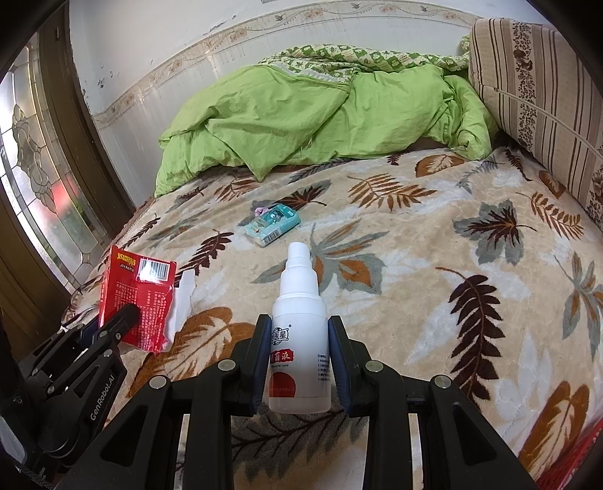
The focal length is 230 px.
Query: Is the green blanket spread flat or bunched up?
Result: The green blanket is bunched up.
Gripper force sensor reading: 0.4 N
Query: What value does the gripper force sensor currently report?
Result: The gripper force sensor reports 0.4 N.
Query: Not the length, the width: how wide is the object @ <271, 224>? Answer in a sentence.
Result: My estimate is 8.1 centimetres.
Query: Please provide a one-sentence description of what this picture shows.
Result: A black gripper is positioned around a white bottle above a bed with a leaf-patterned cover, on which small packets, a green blanket and a striped cushion also rest.
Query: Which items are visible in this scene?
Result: The items in view are a white bottle, a red packet, a small teal packet, a green blanket, a striped cushion, a leaf-patterned bed cover, a patterned glass panel and a black gripper.
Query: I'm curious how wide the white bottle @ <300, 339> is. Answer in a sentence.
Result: I'd estimate 2.7 centimetres.
